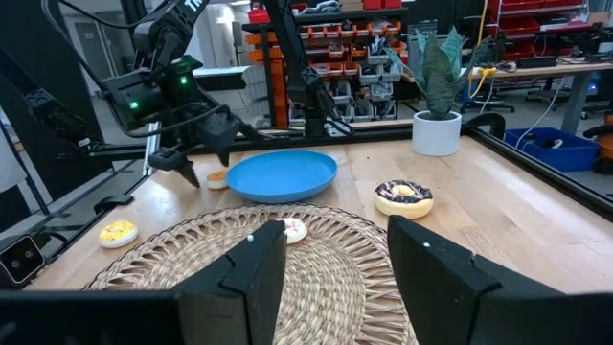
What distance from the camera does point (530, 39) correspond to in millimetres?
3534

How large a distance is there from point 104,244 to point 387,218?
37.8 centimetres

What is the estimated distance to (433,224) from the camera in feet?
1.36

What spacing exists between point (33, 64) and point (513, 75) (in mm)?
3408

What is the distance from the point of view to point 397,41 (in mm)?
2137

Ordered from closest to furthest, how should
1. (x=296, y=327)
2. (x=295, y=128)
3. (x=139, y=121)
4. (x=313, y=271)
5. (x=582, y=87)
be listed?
(x=296, y=327) < (x=313, y=271) < (x=139, y=121) < (x=295, y=128) < (x=582, y=87)

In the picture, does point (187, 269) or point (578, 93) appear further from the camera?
point (578, 93)

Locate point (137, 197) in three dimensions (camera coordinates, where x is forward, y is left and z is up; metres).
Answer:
(0.553, 0.308, -0.036)

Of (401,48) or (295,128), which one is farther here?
(401,48)

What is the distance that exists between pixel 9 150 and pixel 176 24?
2661 mm

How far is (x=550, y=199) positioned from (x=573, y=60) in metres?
2.74

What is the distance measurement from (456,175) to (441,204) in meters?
0.11

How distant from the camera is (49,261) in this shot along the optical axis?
1.272 feet

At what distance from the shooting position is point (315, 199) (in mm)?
503

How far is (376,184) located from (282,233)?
1.519ft

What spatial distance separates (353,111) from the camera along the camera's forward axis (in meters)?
2.31

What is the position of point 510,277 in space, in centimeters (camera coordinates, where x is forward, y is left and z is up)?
(6.4, -4.1, -2.1)

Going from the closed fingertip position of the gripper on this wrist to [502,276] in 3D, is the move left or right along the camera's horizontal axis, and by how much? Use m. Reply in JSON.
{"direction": "right", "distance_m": 0.029}

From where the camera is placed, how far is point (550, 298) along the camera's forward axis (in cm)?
4.5

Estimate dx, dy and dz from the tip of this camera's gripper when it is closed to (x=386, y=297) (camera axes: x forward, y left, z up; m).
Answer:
(0.190, -0.063, -0.097)

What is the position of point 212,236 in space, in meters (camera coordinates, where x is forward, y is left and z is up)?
(0.412, 0.130, -0.077)

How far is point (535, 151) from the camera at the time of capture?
7.592ft

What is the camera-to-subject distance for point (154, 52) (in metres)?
0.43

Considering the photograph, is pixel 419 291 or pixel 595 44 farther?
pixel 595 44

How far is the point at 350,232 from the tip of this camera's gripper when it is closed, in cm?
29.5

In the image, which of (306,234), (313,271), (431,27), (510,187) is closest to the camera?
(313,271)

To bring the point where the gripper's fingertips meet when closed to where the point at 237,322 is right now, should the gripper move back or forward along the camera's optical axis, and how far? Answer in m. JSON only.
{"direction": "back", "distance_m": 0.055}
